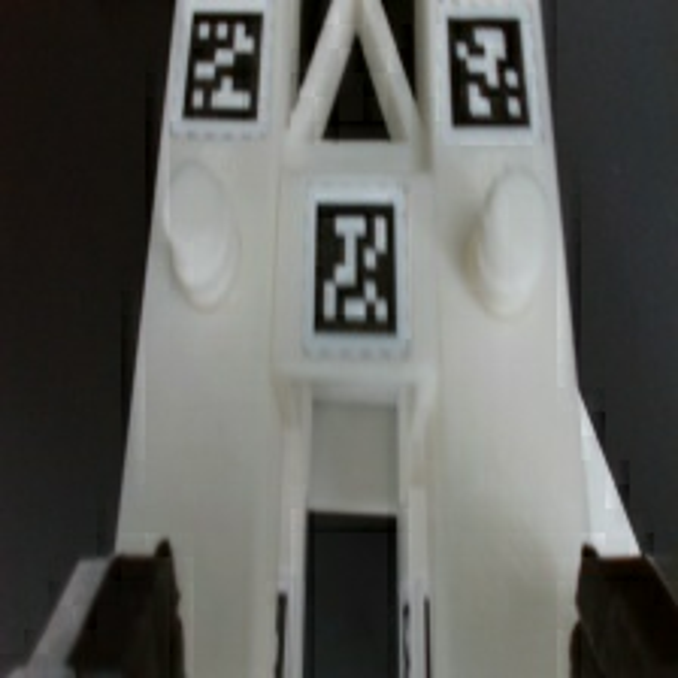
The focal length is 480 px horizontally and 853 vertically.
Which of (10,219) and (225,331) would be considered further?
(10,219)

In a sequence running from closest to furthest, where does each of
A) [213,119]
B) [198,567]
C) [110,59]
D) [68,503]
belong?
[198,567] < [213,119] < [110,59] < [68,503]

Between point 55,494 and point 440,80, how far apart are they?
0.678 ft

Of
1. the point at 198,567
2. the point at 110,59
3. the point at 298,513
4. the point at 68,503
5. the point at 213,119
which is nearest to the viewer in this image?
the point at 198,567

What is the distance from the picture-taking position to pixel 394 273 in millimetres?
108

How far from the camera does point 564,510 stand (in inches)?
3.90

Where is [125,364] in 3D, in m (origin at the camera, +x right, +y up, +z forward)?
(-0.099, -0.008, 0.218)

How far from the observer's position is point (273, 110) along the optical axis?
11.5cm

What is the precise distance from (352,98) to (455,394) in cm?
12.0

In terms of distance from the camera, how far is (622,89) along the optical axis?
7.79 inches

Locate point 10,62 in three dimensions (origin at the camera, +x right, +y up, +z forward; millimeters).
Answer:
(-143, 66, 205)

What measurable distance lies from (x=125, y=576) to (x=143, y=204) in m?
0.157

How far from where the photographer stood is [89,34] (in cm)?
20.3

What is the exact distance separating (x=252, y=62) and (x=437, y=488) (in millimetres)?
71

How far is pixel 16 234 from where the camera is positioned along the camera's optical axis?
0.212 metres

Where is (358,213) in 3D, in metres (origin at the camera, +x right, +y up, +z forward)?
(0.003, 0.016, 0.111)

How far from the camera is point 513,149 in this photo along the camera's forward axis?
0.113 m

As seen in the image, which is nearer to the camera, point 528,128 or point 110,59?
point 528,128

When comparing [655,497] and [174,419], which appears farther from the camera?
[655,497]

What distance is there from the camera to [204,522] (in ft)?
0.312

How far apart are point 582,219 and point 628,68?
1.50 inches

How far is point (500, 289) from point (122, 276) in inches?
6.84

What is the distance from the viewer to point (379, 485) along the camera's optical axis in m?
0.194
